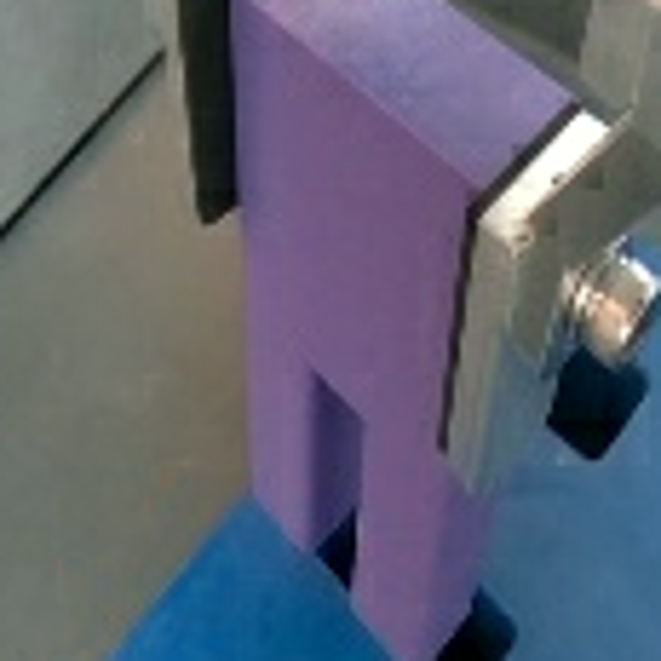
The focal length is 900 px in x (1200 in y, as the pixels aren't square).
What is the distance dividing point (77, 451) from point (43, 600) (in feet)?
0.15

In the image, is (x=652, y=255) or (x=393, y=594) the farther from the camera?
(x=652, y=255)

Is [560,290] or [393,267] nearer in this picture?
[560,290]

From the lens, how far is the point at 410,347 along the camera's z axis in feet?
0.45

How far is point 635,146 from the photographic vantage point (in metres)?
0.10

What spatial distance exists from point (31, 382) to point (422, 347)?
0.810 ft

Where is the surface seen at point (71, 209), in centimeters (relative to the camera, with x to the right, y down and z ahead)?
(-11.1, -3.8, 38.7)

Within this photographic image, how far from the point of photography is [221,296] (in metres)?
0.35

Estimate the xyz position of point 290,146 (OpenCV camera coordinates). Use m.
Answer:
(-0.006, -0.021, 0.139)

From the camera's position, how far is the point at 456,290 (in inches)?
4.87

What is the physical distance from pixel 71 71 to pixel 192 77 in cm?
28.3

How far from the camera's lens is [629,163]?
0.10 metres

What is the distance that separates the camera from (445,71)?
4.83 inches

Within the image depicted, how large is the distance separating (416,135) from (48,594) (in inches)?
9.05

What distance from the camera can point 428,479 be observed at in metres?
0.15

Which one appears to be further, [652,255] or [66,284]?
[66,284]

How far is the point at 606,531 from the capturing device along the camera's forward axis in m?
0.24

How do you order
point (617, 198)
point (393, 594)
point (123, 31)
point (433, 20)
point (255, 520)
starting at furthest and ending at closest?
point (123, 31)
point (255, 520)
point (393, 594)
point (433, 20)
point (617, 198)

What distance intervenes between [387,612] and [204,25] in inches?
3.80

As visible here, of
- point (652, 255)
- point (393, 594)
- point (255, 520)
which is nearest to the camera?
point (393, 594)

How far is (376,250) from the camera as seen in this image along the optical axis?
0.441ft

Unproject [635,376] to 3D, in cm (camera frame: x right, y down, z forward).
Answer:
(8.8, 1.0, 26.1)

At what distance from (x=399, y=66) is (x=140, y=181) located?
0.28 m
